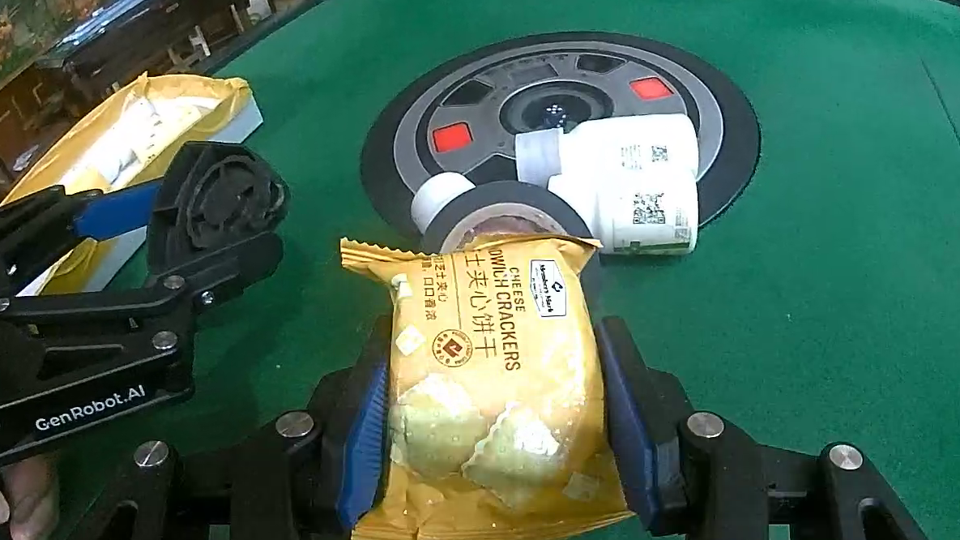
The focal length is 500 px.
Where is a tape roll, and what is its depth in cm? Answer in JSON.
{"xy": [505, 207], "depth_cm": 15.8}
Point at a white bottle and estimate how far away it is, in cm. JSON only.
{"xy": [645, 141], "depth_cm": 19.6}
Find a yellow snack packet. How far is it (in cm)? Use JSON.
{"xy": [501, 456], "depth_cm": 9.1}
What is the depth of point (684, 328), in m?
0.165
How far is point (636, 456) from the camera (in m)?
0.076
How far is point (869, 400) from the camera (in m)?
0.125
